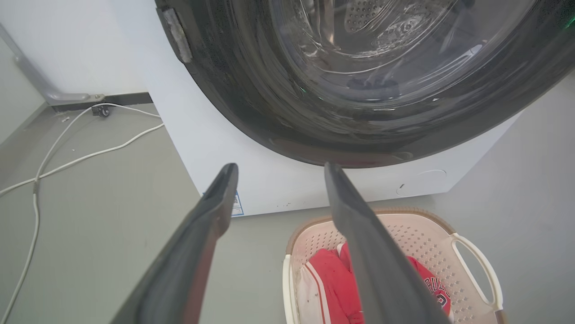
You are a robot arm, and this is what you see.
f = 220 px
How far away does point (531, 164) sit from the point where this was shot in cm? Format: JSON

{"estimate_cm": 66.9}

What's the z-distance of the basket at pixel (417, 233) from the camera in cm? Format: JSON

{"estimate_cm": 42.7}

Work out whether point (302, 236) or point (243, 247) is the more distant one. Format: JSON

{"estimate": "point (243, 247)"}

